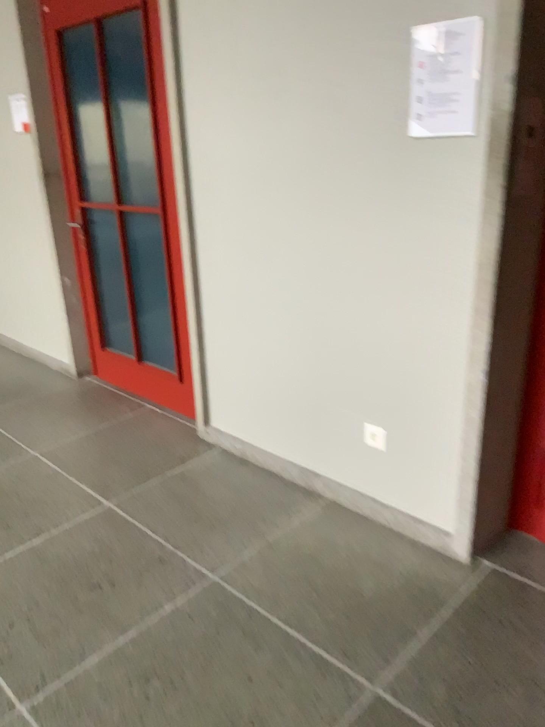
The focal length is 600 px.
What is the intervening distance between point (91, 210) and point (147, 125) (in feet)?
2.60

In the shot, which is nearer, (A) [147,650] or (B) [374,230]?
(A) [147,650]

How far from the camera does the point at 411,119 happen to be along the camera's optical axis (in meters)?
1.84

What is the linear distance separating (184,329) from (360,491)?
1.17 m

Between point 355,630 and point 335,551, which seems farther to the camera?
point 335,551

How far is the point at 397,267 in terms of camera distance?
2.03 metres

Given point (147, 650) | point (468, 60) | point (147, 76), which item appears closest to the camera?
point (468, 60)

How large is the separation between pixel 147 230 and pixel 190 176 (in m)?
0.52

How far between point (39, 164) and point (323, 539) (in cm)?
280

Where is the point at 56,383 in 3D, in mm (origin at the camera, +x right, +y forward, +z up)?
(-1383, 3873, -179)

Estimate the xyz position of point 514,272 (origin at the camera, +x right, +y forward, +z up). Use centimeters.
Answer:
(73, 181, 25)

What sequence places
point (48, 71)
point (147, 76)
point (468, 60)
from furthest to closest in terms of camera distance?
point (48, 71) → point (147, 76) → point (468, 60)

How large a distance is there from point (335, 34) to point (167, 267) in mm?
1359

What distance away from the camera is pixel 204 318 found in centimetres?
284

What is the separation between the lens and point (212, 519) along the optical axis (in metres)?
2.41

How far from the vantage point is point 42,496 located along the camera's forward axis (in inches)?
102

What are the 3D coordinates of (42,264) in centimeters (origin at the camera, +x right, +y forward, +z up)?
(-151, 396, 60)

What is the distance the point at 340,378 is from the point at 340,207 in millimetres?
649

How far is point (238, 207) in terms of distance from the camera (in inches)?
98.2

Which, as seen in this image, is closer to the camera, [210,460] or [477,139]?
[477,139]

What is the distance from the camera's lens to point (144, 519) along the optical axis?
7.95 feet

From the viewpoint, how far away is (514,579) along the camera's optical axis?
6.64ft

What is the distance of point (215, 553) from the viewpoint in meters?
2.21
